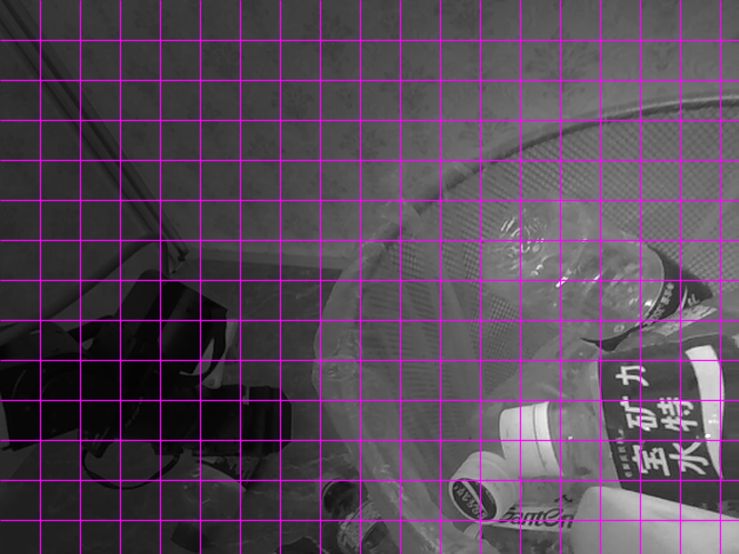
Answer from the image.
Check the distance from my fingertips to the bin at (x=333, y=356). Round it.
14 centimeters
